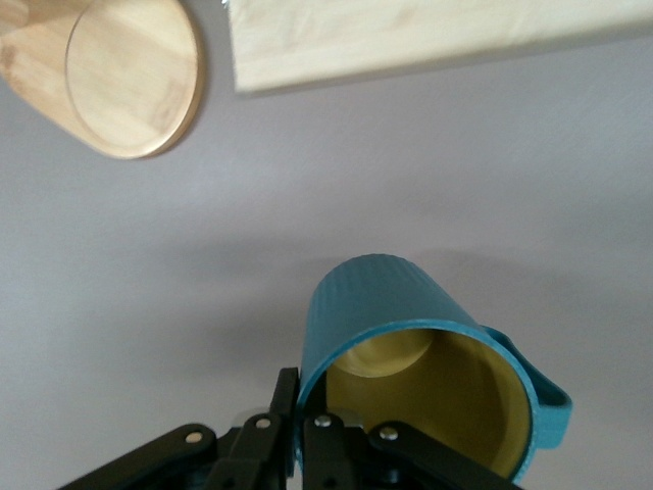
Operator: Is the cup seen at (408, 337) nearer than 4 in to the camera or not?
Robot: No
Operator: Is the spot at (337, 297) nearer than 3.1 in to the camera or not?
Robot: No
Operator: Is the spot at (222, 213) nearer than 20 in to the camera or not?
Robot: Yes
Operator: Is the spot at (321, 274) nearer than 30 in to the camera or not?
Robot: Yes
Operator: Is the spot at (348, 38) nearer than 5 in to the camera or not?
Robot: No
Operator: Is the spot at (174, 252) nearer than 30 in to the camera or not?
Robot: Yes
